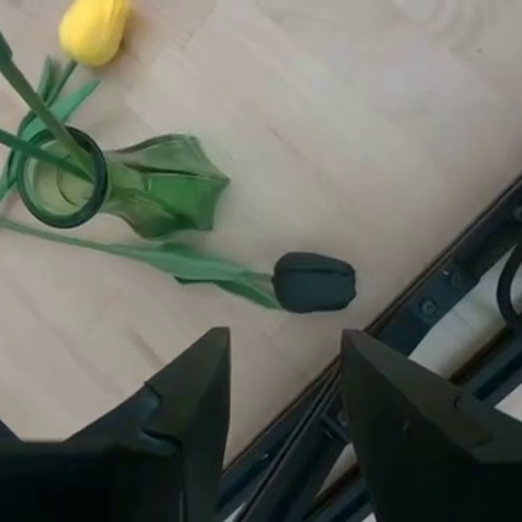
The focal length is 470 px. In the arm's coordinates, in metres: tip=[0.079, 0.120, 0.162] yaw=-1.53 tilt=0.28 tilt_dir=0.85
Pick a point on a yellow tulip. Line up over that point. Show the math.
Yellow tulip: pixel (92, 23)
Spot straight below the gripper: (323, 246)
Error right in the image ~ -0.132 m
Error up in the image ~ 0.127 m
Image right, in the arm's axes = (cos(yaw), sin(yaw)) = (cos(-1.53), sin(-1.53)) = (0.041, -0.999)
Image up, in the arm's axes = (-sin(yaw), cos(yaw)) = (0.999, 0.041)
Move = error right * image right + error up * image up = -0.132 * (0.041, -0.999) + 0.127 * (0.999, 0.041) = (0.121, 0.137) m
Goal = tip + move = (0.079, 0.120) + (0.121, 0.137) = (0.200, 0.257) m
Length of the move = sqrt(0.121**2 + 0.137**2) = 0.183 m
Lined up to begin with (within 0.02 m)? 0.183 >= 0.02, so no
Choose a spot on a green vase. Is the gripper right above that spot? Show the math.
Green vase: pixel (166, 183)
Spot straight below the gripper: (323, 246)
Error right in the image ~ -0.077 m
Error up in the image ~ 0.037 m
Image right, in the arm's axes = (cos(yaw), sin(yaw)) = (cos(-1.53), sin(-1.53)) = (0.041, -0.999)
Image up, in the arm's axes = (-sin(yaw), cos(yaw)) = (0.999, 0.041)
Move = error right * image right + error up * image up = -0.077 * (0.041, -0.999) + 0.037 * (0.999, 0.041) = (0.034, 0.078) m
Goal = tip + move = (0.079, 0.120) + (0.034, 0.078) = (0.113, 0.198) m
Length of the move = sqrt(0.034**2 + 0.078**2) = 0.085 m
Lined up (within 0.02 m)? 0.085 >= 0.02, so no
